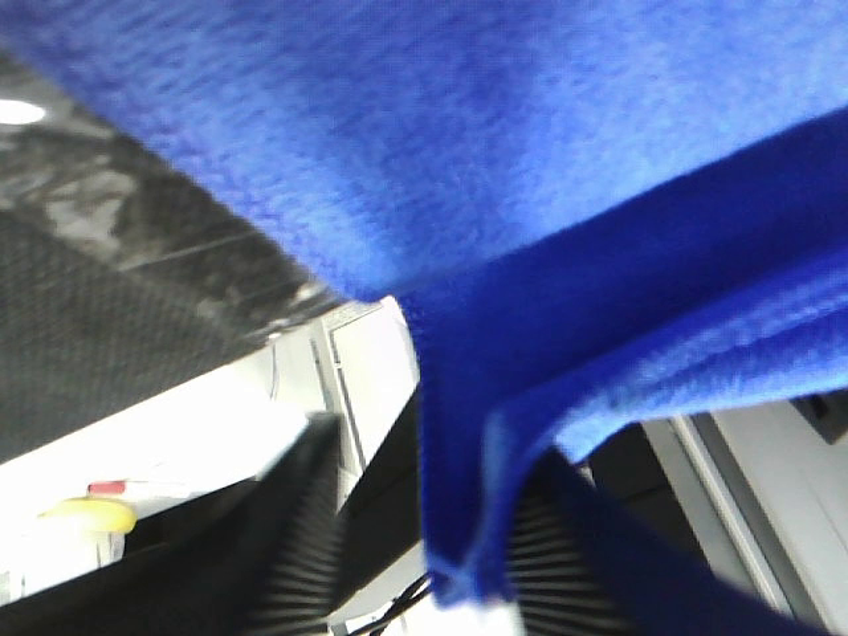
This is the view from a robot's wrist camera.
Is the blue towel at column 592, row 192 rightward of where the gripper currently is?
Yes

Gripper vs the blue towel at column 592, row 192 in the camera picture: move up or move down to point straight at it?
Up, in the camera frame.

